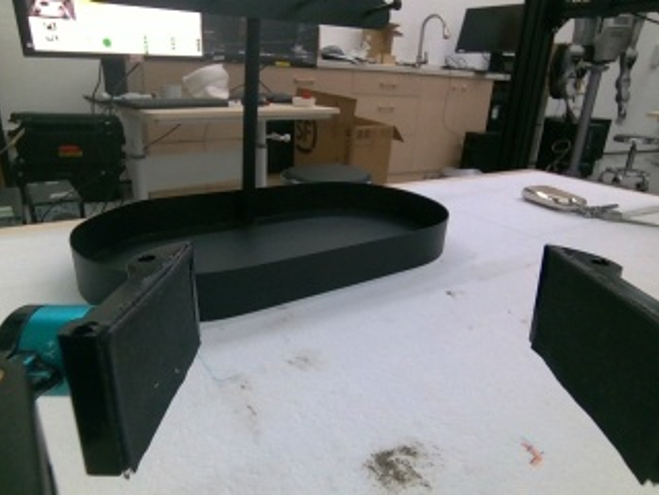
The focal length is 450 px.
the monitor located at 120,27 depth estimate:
146.3cm
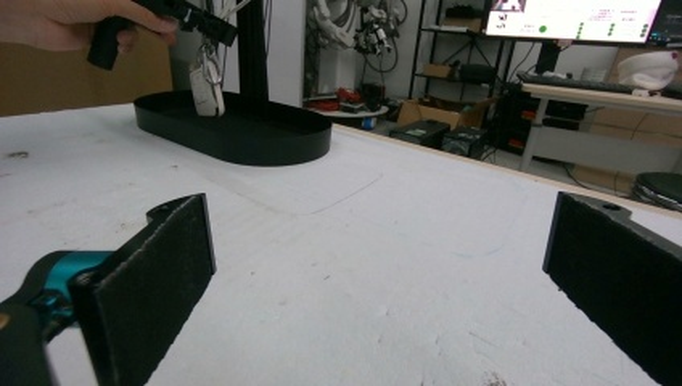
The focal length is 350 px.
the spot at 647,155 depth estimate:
145.5cm
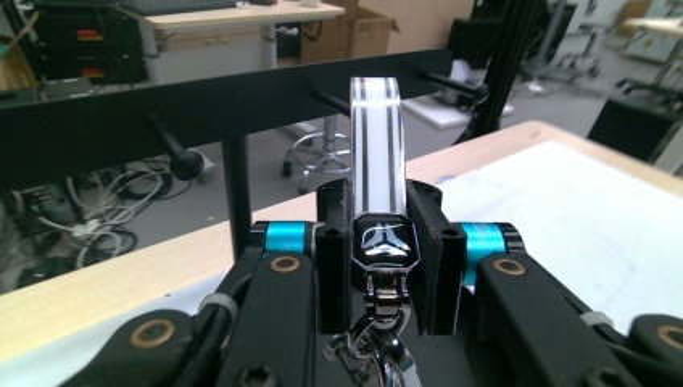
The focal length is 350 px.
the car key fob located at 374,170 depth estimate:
10.1cm
